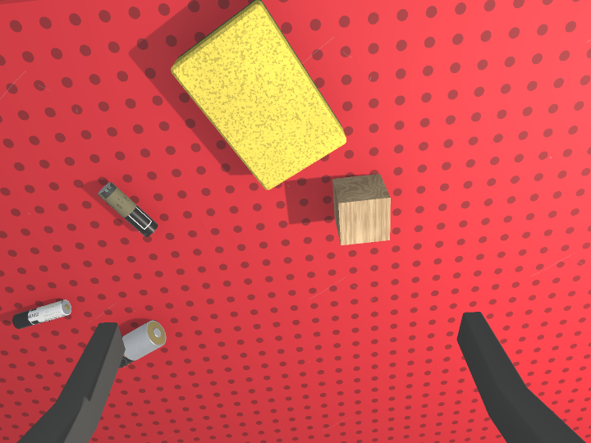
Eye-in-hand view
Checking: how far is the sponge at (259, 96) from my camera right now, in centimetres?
Its depth is about 30.3 centimetres.

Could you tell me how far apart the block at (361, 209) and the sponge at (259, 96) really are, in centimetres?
About 10.9 centimetres, straight-line.

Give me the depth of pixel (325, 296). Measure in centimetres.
It's 43.7 centimetres away.

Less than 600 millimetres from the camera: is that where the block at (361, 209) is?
yes

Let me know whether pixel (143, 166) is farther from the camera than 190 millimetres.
yes

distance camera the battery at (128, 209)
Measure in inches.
14.2 inches, roughly.

